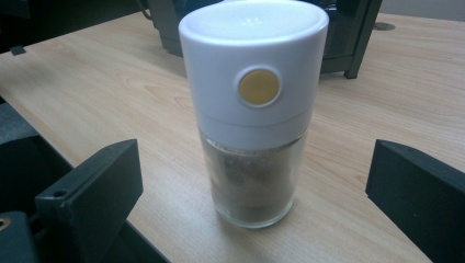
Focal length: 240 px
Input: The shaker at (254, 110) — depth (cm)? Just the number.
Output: 9.0
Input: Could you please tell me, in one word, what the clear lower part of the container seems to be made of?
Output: Glass
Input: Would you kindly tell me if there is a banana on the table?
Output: No, there's no banana.
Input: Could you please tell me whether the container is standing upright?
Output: Yes, it's upright.
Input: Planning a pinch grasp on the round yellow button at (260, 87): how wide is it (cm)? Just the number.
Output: 1.4
